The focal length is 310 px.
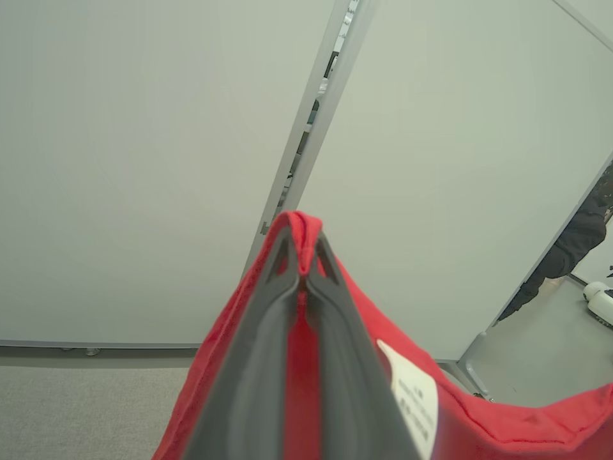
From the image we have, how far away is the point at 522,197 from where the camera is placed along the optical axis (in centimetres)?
103.2

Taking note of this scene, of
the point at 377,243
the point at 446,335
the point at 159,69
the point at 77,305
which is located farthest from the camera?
the point at 446,335

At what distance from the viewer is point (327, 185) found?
0.804m

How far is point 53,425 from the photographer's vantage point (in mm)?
352

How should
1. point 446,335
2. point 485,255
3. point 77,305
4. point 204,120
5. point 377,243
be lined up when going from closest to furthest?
point 204,120
point 77,305
point 377,243
point 485,255
point 446,335

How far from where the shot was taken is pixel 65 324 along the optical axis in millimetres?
728

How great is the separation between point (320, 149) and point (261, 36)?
0.894ft

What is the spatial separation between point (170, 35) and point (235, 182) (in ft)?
1.039

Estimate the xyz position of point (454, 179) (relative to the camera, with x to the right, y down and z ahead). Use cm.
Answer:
(42.9, -14.9, 91.1)

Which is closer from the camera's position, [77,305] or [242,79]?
[242,79]

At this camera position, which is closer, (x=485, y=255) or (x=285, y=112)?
(x=285, y=112)

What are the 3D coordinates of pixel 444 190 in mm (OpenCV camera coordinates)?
(402, -118, 918)

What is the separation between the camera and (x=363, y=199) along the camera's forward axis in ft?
2.804

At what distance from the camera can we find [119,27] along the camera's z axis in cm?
51.3

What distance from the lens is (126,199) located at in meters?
0.646

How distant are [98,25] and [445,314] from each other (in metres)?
1.313

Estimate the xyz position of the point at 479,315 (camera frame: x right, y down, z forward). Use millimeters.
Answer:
(689, 338, 1262)

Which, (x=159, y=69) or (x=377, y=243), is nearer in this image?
(x=159, y=69)

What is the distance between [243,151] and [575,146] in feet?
3.534

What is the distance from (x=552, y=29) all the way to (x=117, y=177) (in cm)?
113.3

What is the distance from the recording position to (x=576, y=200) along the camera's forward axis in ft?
3.684

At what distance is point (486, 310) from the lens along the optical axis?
125.9 centimetres

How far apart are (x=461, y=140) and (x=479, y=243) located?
0.391 meters
